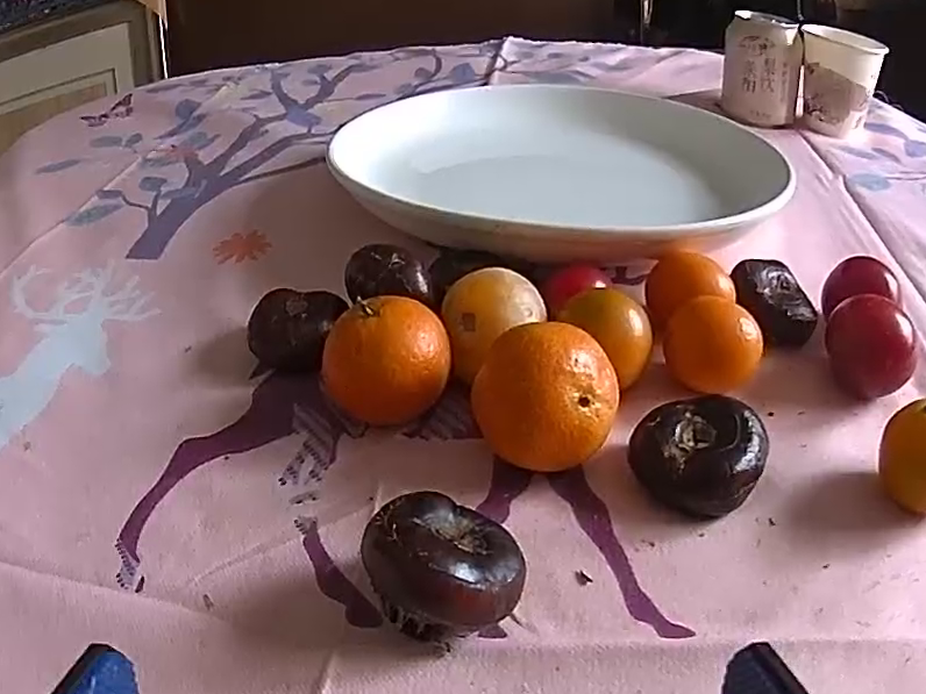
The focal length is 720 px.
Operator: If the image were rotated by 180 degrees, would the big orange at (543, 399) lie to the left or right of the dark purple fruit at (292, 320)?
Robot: left
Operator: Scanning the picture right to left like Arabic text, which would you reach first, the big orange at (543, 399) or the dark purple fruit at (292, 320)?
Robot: the big orange
